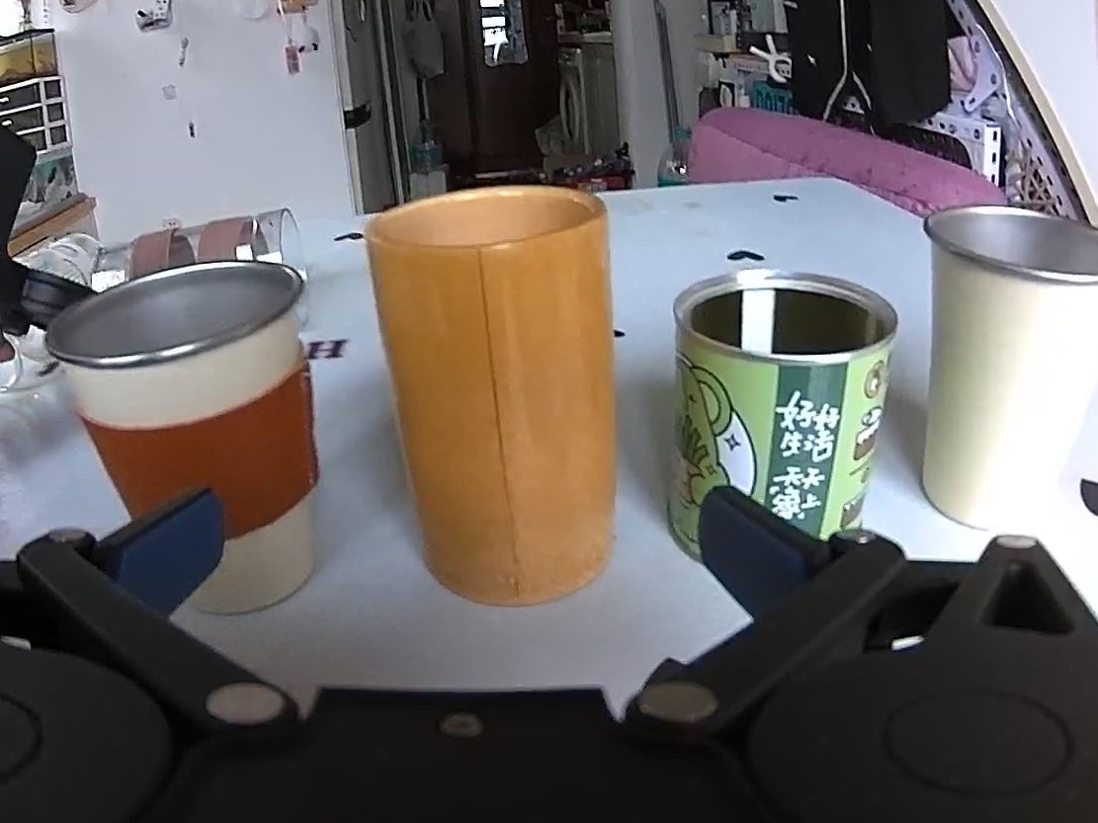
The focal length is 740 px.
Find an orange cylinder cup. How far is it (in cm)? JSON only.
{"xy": [502, 386], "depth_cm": 19.2}
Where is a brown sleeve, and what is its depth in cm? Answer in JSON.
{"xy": [201, 426], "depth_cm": 18.9}
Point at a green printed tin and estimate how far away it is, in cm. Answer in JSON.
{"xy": [784, 416], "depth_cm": 19.3}
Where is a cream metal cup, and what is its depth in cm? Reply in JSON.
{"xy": [1021, 367], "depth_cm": 18.2}
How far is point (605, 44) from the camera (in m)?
3.196
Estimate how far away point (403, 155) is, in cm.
401.2
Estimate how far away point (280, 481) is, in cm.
21.1
